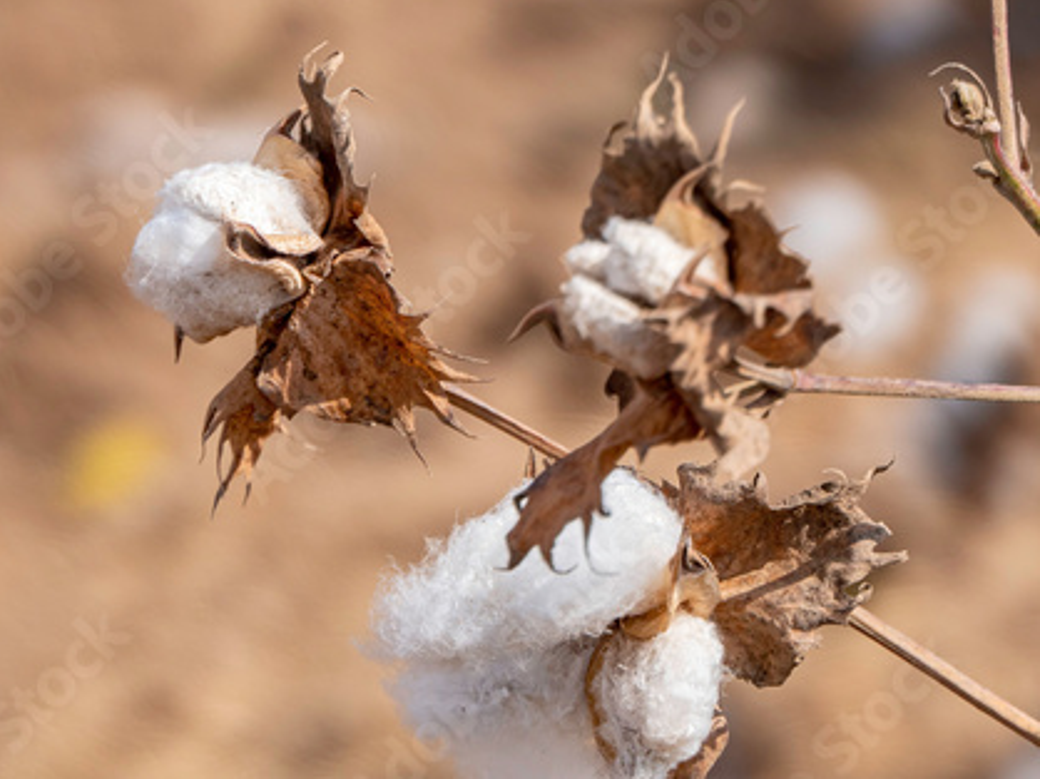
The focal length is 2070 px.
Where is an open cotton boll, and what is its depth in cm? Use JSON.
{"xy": [528, 591], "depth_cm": 34.0}
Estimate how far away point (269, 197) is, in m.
0.36
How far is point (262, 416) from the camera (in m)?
0.37
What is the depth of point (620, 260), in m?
0.30
